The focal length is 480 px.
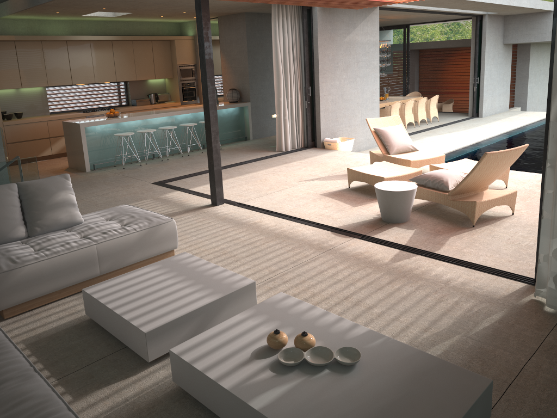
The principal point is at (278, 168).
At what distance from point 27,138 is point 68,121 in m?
1.55

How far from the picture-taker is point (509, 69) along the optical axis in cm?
1704

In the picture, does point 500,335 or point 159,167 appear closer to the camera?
point 500,335

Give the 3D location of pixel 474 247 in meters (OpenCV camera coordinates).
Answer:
(1.87, 0.75, 4.59)

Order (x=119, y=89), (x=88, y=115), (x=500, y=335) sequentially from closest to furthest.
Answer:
(x=500, y=335), (x=88, y=115), (x=119, y=89)

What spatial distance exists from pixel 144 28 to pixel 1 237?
30.0 feet

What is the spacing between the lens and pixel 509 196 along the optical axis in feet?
17.4

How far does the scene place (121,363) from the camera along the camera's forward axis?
3018 millimetres

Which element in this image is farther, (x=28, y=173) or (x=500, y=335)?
(x=28, y=173)

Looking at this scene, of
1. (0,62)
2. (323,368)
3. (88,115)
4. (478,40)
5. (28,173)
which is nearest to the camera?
(323,368)

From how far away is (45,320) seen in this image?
3.58m

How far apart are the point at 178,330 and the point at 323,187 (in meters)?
4.23

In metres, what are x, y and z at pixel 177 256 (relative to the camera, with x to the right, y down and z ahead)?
(-0.85, 0.74, 4.03)

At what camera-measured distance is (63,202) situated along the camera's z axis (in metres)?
4.42

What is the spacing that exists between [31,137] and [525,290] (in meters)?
9.58

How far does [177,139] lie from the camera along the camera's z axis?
32.0ft

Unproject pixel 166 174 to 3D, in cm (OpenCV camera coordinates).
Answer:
(-193, 11, 827)

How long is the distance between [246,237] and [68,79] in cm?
748

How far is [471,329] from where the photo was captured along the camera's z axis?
3.20 m

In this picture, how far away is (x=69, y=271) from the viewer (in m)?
3.87

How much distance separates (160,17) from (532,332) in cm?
1034

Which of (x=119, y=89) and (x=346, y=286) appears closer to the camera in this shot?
(x=346, y=286)

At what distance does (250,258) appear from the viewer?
14.9 feet
